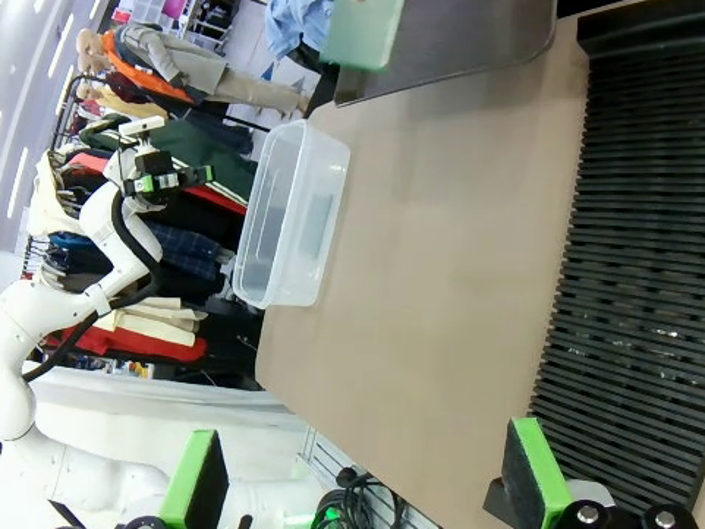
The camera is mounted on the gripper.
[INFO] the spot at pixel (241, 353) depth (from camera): 7.5 feet
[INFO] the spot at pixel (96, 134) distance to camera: 5.8 feet
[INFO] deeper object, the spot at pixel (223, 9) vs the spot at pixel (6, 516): the spot at pixel (223, 9)
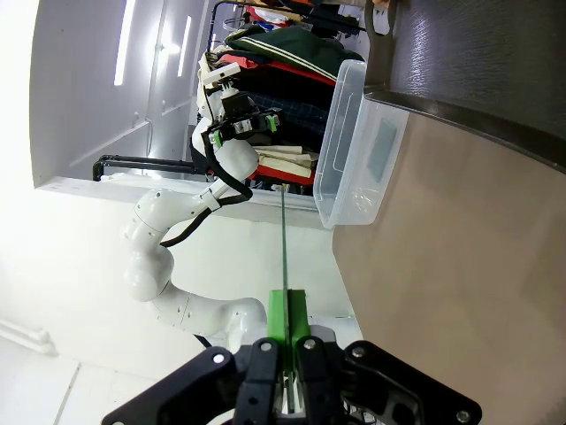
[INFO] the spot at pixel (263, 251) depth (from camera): 6.4 feet
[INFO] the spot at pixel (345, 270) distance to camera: 2.5 feet
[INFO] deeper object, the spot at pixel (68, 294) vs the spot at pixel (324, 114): the spot at pixel (68, 294)
